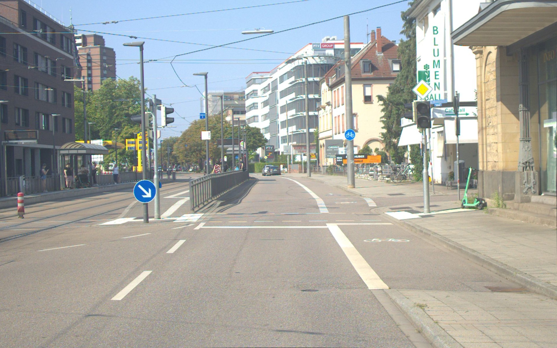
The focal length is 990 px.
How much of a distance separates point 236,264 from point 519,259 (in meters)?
4.39

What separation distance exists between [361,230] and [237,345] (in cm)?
1504

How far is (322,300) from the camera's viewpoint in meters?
11.5

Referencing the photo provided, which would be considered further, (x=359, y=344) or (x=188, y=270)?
(x=188, y=270)

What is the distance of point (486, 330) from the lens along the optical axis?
896 centimetres

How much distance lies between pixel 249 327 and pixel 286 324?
42 cm

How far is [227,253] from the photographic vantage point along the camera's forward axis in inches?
689

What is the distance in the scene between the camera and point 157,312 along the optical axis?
10.3 meters

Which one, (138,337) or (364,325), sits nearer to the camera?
(138,337)

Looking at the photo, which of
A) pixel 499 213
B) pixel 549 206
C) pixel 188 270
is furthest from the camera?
pixel 499 213

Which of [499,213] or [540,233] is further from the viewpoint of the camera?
[499,213]

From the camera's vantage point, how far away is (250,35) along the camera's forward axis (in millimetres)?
53375

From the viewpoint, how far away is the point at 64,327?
936 cm

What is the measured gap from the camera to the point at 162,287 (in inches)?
492

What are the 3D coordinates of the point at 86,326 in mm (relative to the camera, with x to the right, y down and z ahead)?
(-1805, 1478, 9446)

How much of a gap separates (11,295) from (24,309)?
4.60ft

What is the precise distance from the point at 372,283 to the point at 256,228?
11004 millimetres

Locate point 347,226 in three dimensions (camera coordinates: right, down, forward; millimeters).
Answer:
(1768, 1386, 24689)

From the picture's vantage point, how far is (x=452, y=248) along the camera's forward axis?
18317 mm

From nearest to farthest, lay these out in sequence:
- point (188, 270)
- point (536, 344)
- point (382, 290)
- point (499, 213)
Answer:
1. point (536, 344)
2. point (382, 290)
3. point (188, 270)
4. point (499, 213)

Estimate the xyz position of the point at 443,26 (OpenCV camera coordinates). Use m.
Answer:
(8.25, -7.08, 49.12)

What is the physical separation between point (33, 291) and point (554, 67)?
1629cm

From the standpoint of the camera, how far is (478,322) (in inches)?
370
